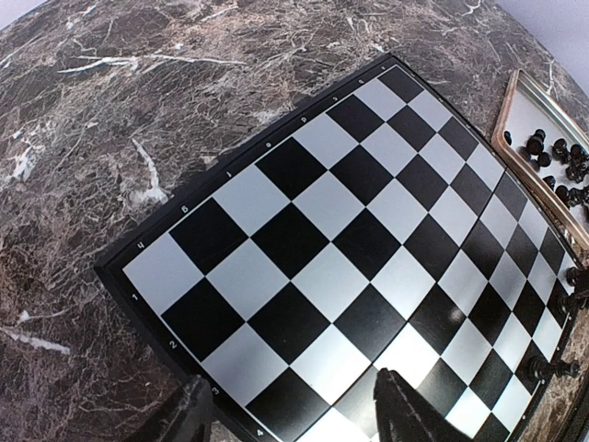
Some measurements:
Is the point at <469, 76> farther from the camera than the point at <100, 410>?

Yes.

Please tell me the depth of the point at <246, 110> as seen from the camera.

About 8.5 inches.

what is distance of the point at <534, 98> to the camera

About 11.6 inches.

What's the camera's distance to the point at <476, 91>?

About 10.6 inches.

